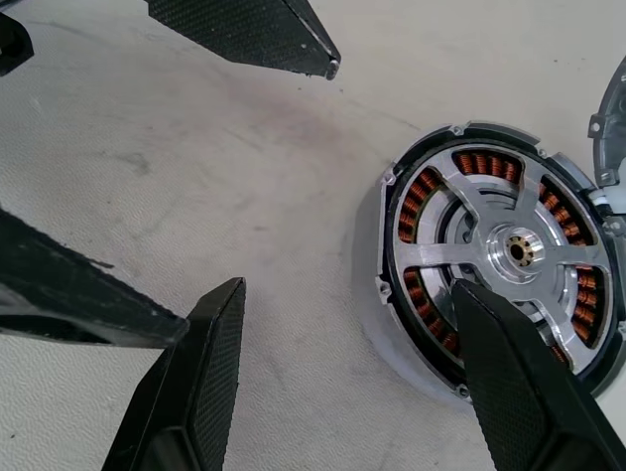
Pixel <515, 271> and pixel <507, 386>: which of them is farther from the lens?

pixel <515, 271>

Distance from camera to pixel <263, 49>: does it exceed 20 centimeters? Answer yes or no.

No

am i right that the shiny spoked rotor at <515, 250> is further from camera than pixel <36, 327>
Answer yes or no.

Yes

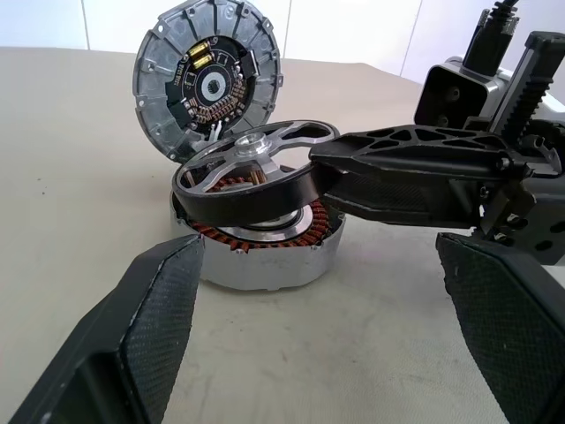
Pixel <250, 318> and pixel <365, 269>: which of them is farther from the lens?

pixel <365, 269>

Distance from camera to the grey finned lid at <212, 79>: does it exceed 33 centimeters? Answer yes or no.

No

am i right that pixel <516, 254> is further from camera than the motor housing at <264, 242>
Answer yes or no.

No

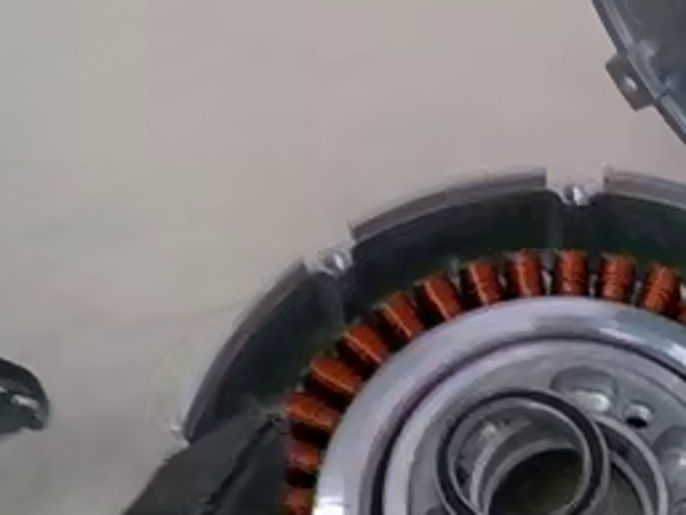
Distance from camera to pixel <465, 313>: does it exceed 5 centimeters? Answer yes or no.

Yes

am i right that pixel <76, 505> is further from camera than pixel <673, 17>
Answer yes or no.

Yes

